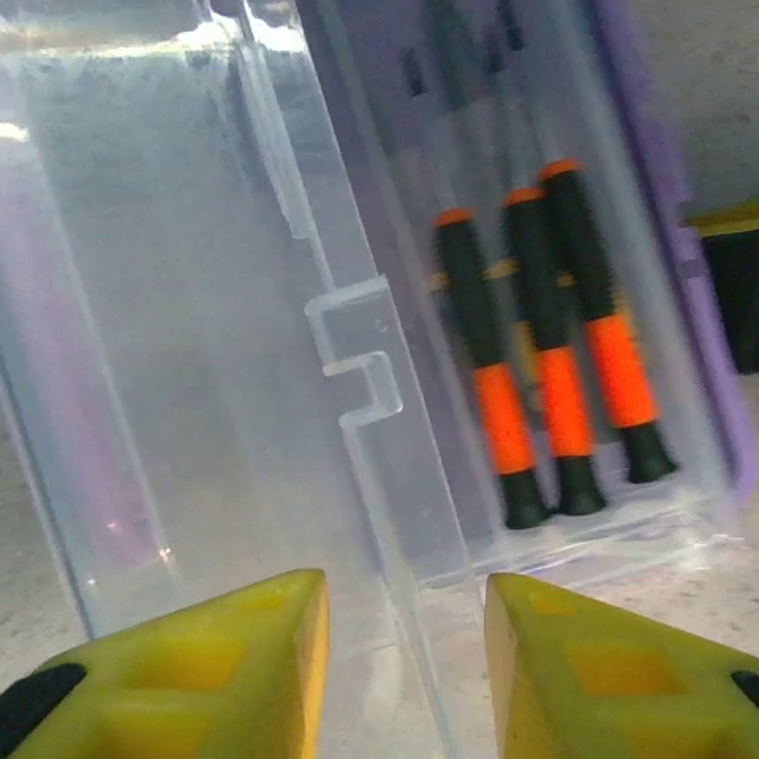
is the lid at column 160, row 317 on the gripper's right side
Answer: No
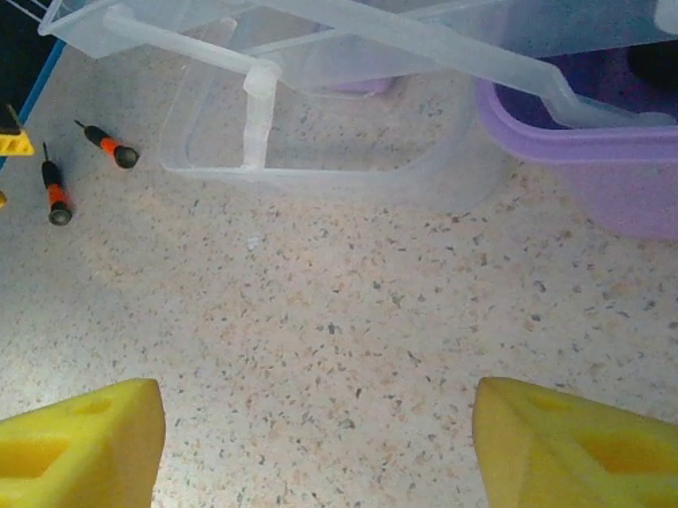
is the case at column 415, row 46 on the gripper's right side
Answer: Yes
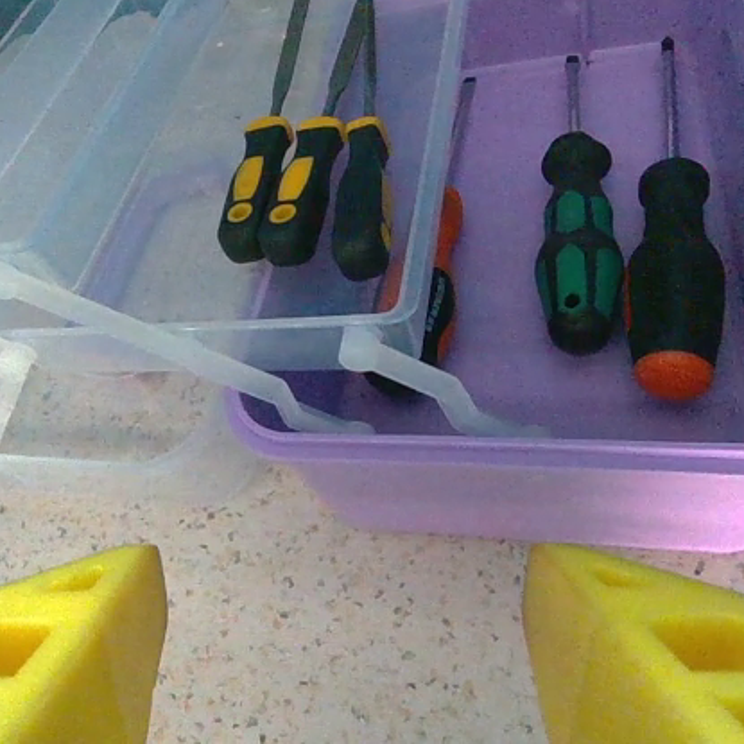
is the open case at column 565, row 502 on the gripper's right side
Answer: Yes
